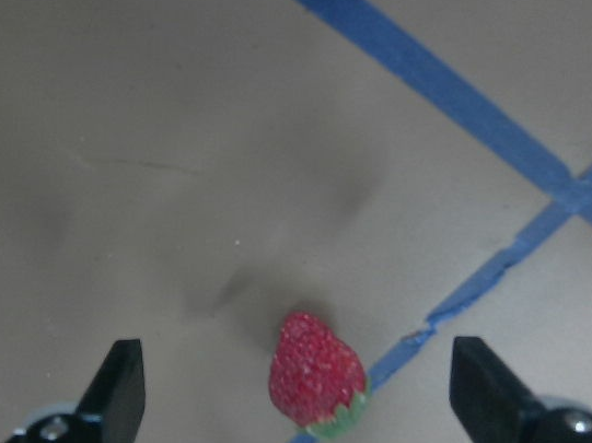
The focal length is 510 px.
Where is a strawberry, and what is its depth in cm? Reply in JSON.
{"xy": [318, 382], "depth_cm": 15.9}
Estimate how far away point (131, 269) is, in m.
0.16
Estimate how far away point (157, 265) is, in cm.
16.2
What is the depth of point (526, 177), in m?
0.15
